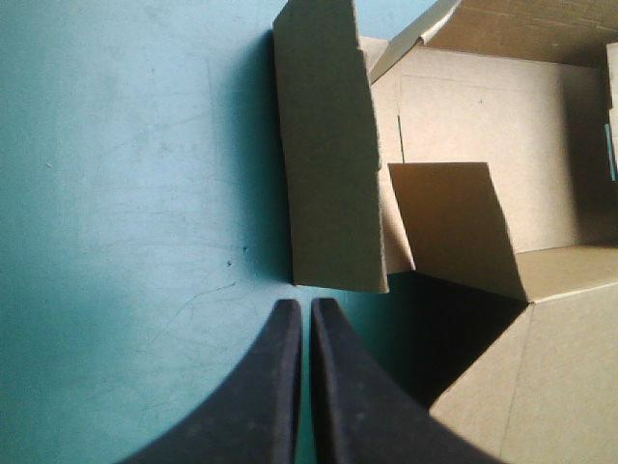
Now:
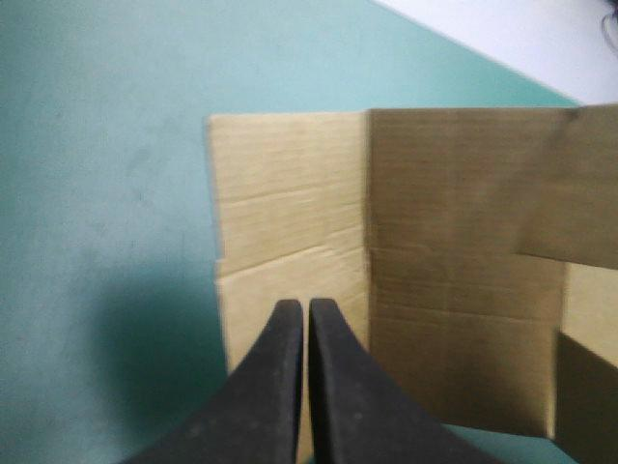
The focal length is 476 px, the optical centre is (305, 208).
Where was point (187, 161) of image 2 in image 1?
out of view
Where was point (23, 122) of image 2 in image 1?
out of view
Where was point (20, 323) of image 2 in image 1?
[42, 157]
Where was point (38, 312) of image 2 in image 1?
[59, 146]
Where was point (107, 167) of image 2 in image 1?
out of view
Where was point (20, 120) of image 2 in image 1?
out of view
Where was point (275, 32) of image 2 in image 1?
out of view
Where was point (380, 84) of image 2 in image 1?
out of view
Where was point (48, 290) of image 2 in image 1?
[66, 123]
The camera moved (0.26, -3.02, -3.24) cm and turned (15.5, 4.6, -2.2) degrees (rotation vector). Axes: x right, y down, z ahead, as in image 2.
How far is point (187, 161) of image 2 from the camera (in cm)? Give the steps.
Match in image 1: out of view, so can't triangulate
Estimated depth ≈ 35.7 cm
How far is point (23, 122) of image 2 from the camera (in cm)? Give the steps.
Match in image 1: out of view, so can't triangulate
Estimated depth ≈ 30.3 cm
